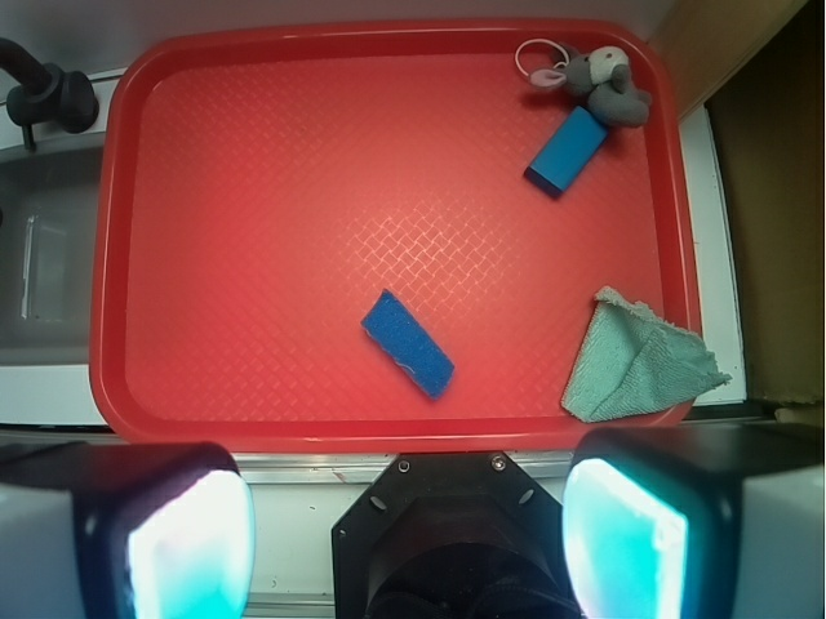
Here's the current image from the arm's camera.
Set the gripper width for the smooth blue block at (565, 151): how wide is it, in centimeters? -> Close to 3.3 centimeters.
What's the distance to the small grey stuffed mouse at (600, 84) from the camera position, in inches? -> Roughly 11.9 inches.
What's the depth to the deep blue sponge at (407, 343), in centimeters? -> About 29.4 centimeters from the camera.
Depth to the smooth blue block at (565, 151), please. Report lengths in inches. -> Its depth is about 12.2 inches.
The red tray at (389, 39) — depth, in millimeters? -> I'd say 318 millimeters.
